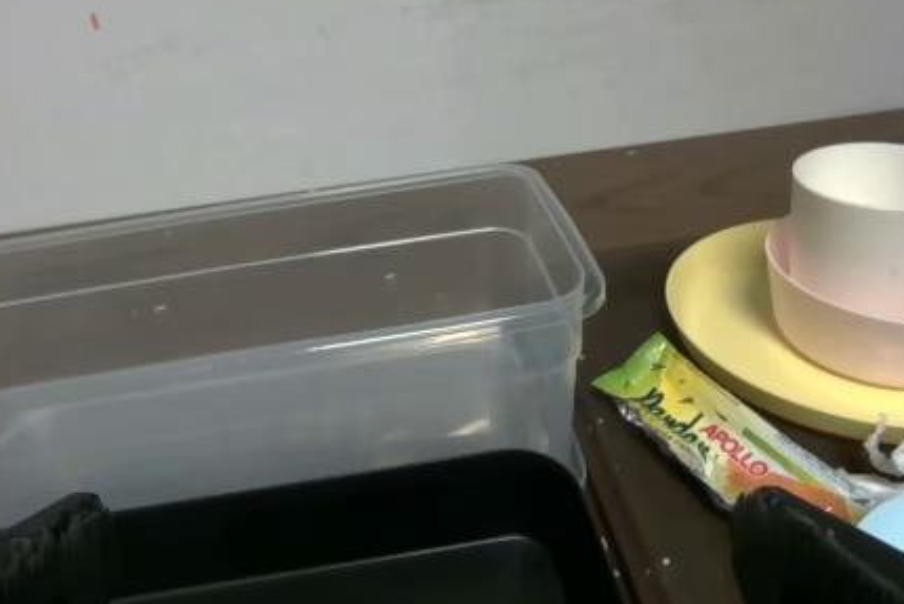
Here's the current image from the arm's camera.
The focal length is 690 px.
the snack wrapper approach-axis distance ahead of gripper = 17.2 cm
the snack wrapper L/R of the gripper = Right
